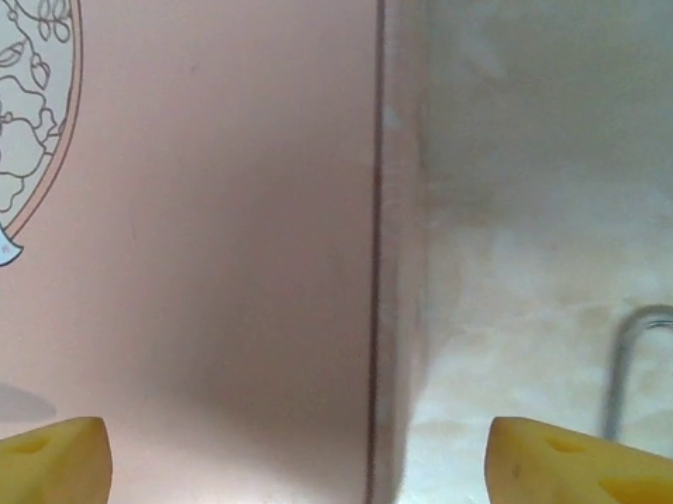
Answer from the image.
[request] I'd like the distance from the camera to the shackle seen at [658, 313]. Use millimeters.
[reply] 167
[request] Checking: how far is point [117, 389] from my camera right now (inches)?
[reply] 4.4
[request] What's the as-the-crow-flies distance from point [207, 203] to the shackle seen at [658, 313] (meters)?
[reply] 0.135
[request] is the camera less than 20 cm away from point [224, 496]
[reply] Yes
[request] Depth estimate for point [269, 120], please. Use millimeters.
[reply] 103
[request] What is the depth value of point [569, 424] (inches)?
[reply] 6.8
